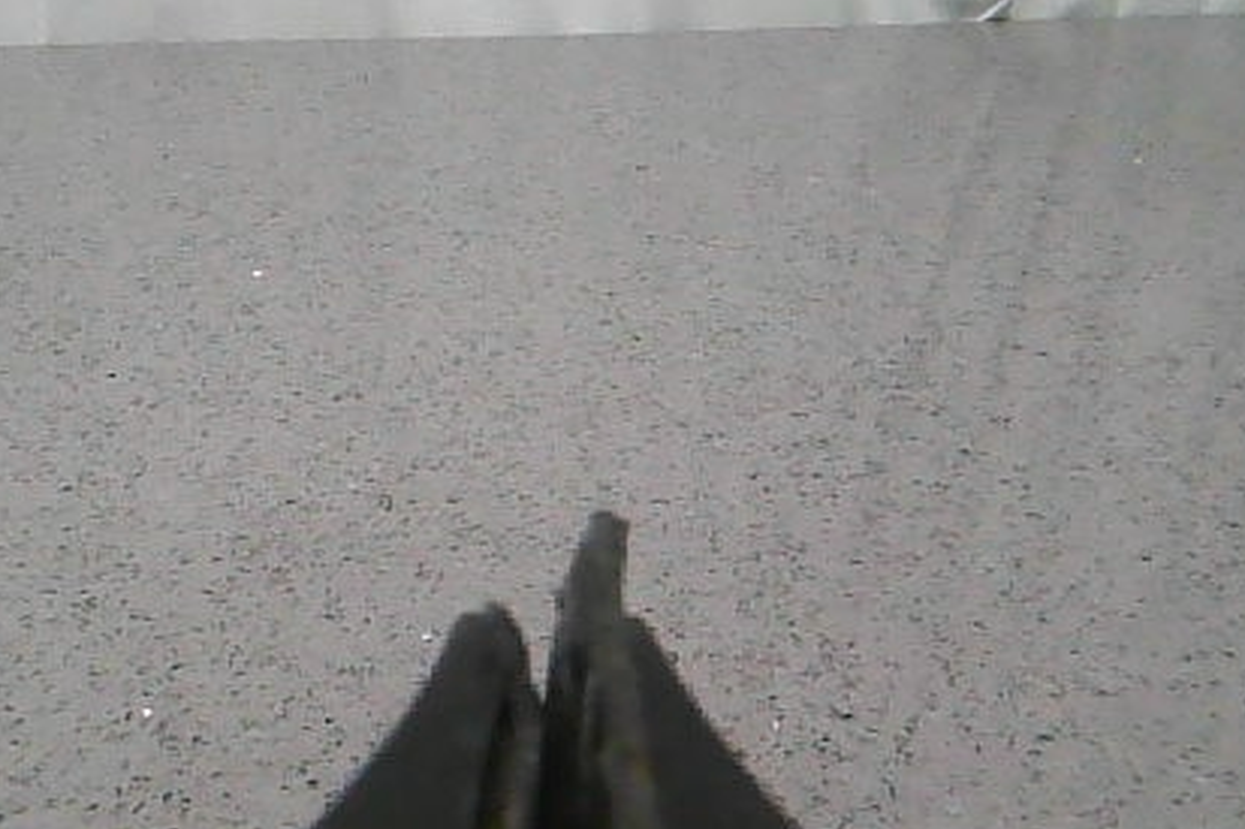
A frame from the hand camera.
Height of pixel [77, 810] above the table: 0 millimetres
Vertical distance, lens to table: 260 millimetres
